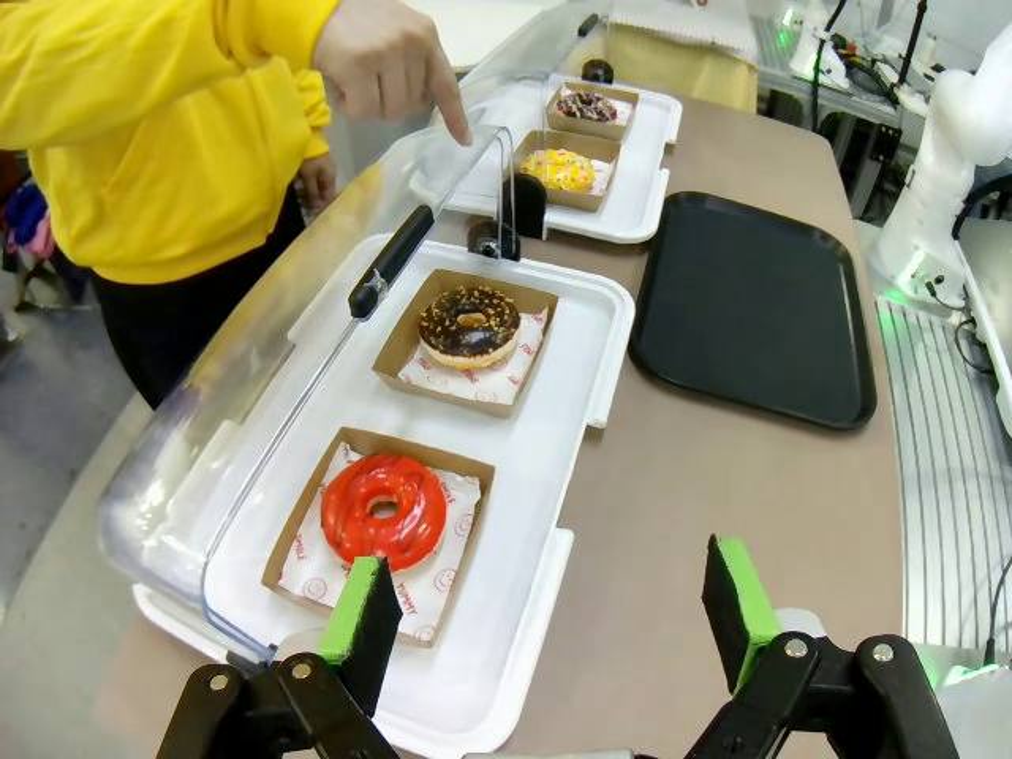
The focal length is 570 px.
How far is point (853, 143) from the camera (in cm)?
176.0
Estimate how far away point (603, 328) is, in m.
0.551
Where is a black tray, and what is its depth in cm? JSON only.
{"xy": [750, 320], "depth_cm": 57.5}
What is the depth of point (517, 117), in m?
0.838
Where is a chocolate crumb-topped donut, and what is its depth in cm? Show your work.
Pixel: (468, 328)
Edge pixels: (419, 328), (517, 328)
Apparent size = 517 - 419 = 98 px
True size ~ 8.9 cm
Depth = focal length * true size / apparent size = 570 * 8.9 / 98 = 51.8 cm
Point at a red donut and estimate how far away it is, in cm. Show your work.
Pixel: (405, 536)
Edge pixels: (322, 497), (443, 523)
Apparent size = sqrt((443 - 322)**2 + (523 - 497)**2) = 124 px
True size ~ 9.1 cm
Depth = focal length * true size / apparent size = 570 * 9.1 / 124 = 41.8 cm
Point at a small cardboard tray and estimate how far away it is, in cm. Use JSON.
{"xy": [532, 301], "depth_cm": 55.9}
